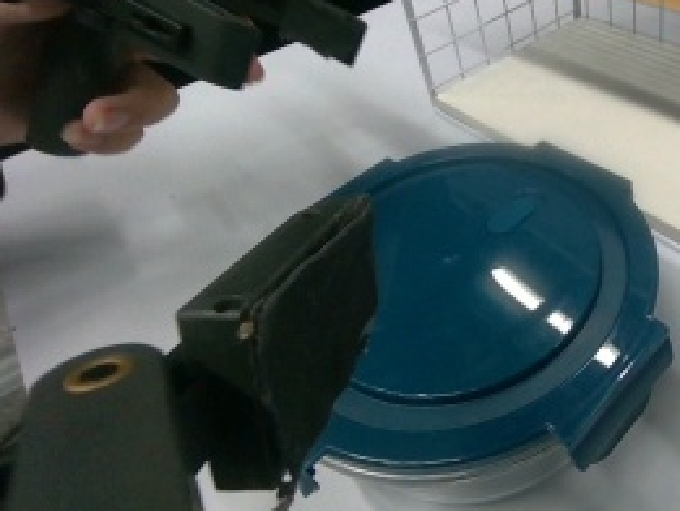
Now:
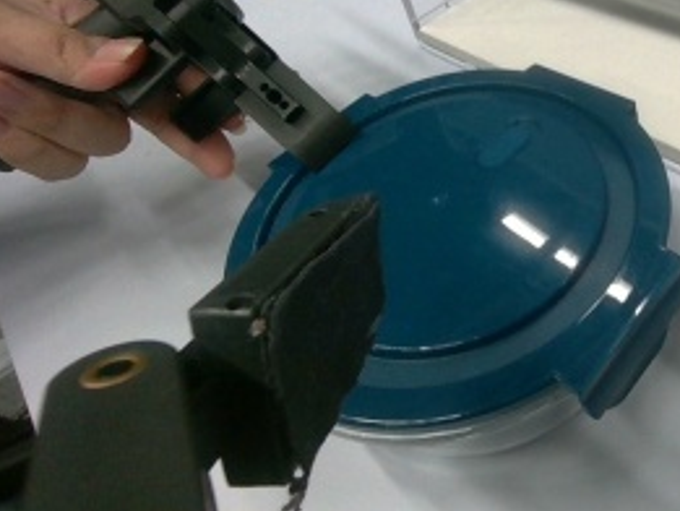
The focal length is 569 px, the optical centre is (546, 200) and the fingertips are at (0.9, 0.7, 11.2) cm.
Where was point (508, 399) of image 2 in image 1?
[503, 446]
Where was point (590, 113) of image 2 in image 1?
[590, 190]
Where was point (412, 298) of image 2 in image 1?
[415, 349]
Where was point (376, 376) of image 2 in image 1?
[374, 417]
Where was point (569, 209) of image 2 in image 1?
[566, 277]
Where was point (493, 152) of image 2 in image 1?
[501, 220]
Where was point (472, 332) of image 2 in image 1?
[469, 384]
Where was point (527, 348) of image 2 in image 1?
[519, 402]
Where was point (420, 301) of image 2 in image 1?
[422, 351]
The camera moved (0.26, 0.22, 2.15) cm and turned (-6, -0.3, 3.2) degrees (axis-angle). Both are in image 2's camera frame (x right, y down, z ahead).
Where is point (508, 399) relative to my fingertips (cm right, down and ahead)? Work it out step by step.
Same point in image 1: (503, 446)
Lens distortion: small
Without the rotation = (503, 446) rotated by (6, 0.3, -3.2) degrees = (519, 380)
Disparity in y = 380 - 399 = -19 px
Pixels from centre = 380 - 200 = 180 px
Depth = (focal length * move down - pixels from centre * move ahead) / disparity = (569 * 0.22 - 180 * 2.15) / (-19) = (125.18 - 387) / (-19) = -261.82 / (-19) = 13.8 cm
Right of the camera = (x - centre x) * depth / focal length = (508 - 546) * 13.8 / 569 = -0.9 cm
Down from the camera = (y - centre y) * depth / focal length = (399 - 200) * 13.8 / 569 = 4.8 cm
From the fingertips = (right, down, depth) - fingertips = (-0.9, 4.8, 13.8) - (0.9, 0.7, 11.2) = (-1.8, 4.1, 2.6) cm
If I closed now, would that point be between the fingertips? no
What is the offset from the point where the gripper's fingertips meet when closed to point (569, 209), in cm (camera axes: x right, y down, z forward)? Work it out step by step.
Same point in image 1: (566, 277)
Lens distortion: small
Without the rotation = (566, 277) rotated by (6, 0.3, -3.2) degrees = (571, 216)
Disparity in y = 216 - 209 = 7 px, too small to triangulate
Estimated depth: about 17.5 cm
Right of the camera = (x - centre x) * depth / focal length = (569 - 546) * 17.5 / 569 = 0.7 cm
Down from the camera = (y - centre y) * depth / focal length = (209 - 200) * 17.5 / 569 = 0.3 cm
From the fingertips = (right, down, depth) - fingertips = (0.7, 0.3, 17.5) - (0.9, 0.7, 11.2) = (-0.2, -0.4, 6.3) cm
If I closed now, would that point be between the fingertips? no
